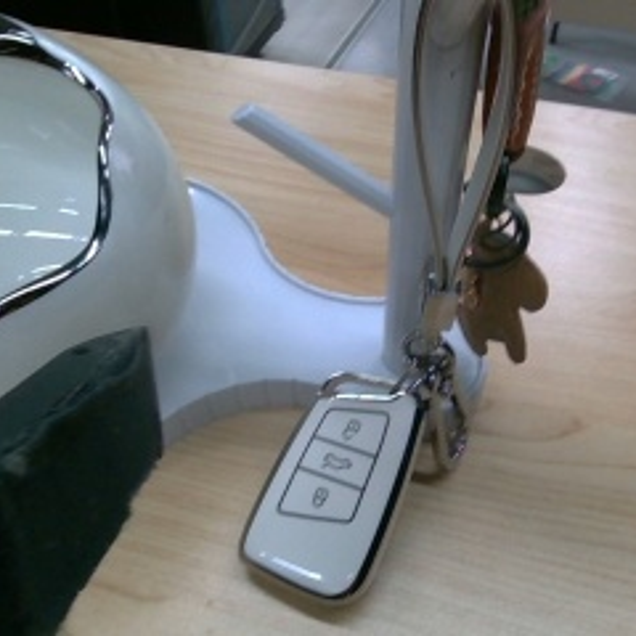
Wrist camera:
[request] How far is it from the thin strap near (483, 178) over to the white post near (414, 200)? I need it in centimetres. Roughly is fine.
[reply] About 2 centimetres
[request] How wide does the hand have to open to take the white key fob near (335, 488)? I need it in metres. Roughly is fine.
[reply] About 0.04 metres
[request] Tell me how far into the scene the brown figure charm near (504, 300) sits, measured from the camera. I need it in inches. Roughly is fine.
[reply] About 7 inches
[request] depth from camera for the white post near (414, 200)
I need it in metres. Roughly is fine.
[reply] About 0.16 metres
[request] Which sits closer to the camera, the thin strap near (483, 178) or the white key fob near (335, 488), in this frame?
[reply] The thin strap
